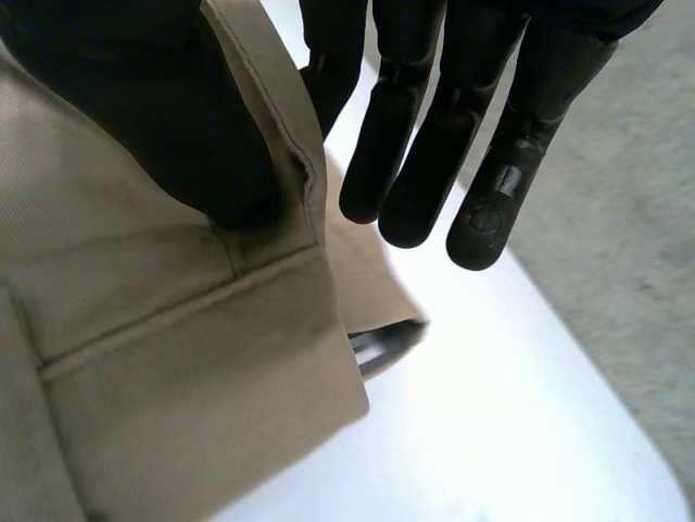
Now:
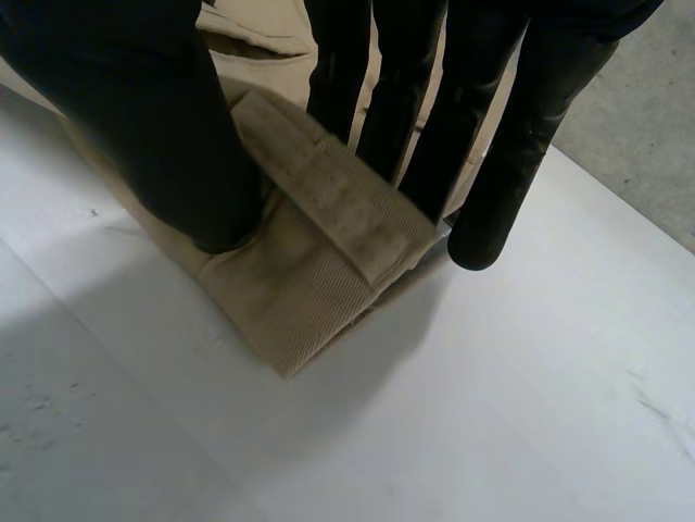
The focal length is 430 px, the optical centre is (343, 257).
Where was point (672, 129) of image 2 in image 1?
[616, 281]
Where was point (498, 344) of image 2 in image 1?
[383, 453]
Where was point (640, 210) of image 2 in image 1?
[577, 339]
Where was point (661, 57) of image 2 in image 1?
[618, 221]
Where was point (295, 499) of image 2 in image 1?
out of view
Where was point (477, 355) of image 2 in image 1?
[362, 460]
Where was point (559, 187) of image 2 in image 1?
[504, 310]
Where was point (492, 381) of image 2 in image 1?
[366, 482]
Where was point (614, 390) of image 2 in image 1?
[463, 505]
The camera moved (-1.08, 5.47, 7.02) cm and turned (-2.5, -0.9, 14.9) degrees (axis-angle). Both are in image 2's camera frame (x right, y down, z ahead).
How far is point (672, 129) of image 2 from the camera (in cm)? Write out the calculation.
Match in image 1: (616, 281)
Lens distortion: small
With the camera's turn undone = (616, 281) rotated by (2.5, 0.9, -14.9) degrees = (621, 190)
Parallax in y = 190 - 129 = 61 px
Pixels from centre = 190 - 257 = -67 px
Depth = (focal length * move down - pixels from centre * move ahead) / parallax = (430 * 5.47 - (-67) * 7.02) / 61 = (2352.1 - (-470.34)) / 61 = 2822.44 / 61 = 46.3 cm
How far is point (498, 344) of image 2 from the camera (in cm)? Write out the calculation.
Match in image 1: (383, 453)
Lens distortion: small
With the camera's turn undone = (383, 453) rotated by (2.5, 0.9, -14.9) degrees = (435, 414)
Parallax in y = 414 - 344 = 70 px
Pixels from centre = 414 - 257 = 157 px
Depth = (focal length * move down - pixels from centre * move ahead) / parallax = (430 * 5.47 - 157 * 7.02) / 70 = (2352.1 - 1102.14) / 70 = 1249.96 / 70 = 17.9 cm
